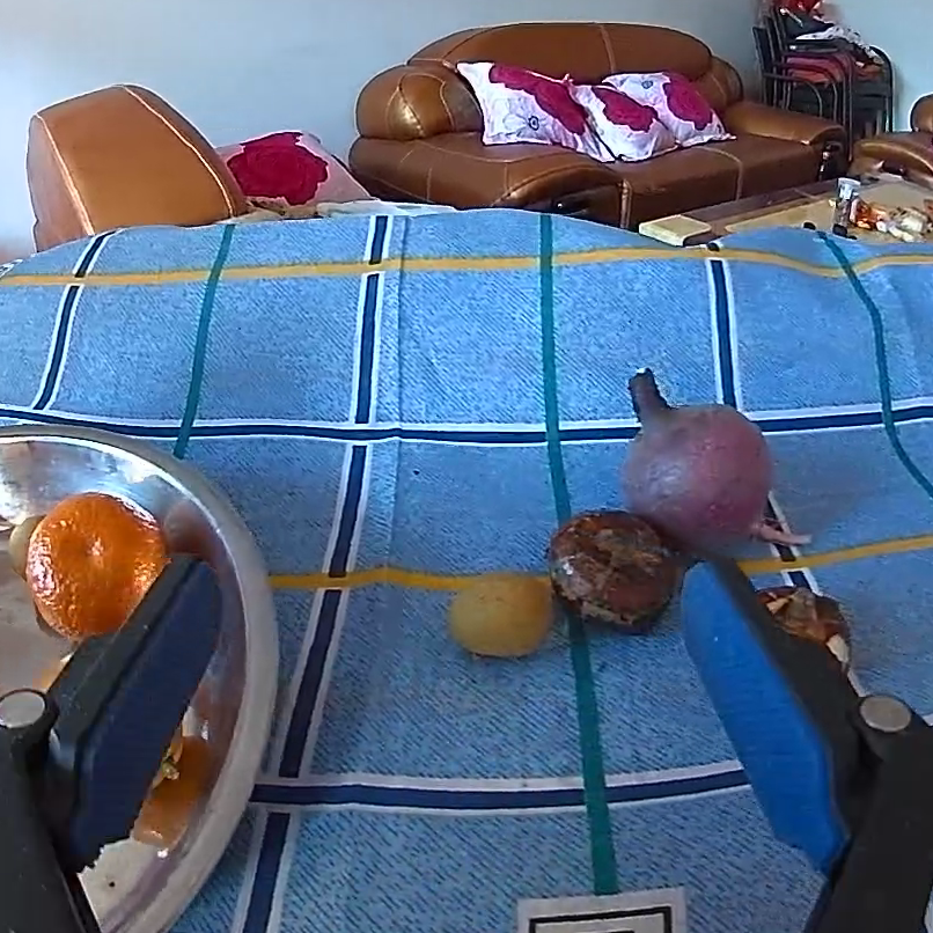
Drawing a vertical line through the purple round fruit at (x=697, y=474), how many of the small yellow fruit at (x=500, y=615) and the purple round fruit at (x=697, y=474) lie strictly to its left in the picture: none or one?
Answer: One
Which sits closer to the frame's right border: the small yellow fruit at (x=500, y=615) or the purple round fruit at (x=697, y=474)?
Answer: The purple round fruit
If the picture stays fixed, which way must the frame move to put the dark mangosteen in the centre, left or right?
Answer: Right
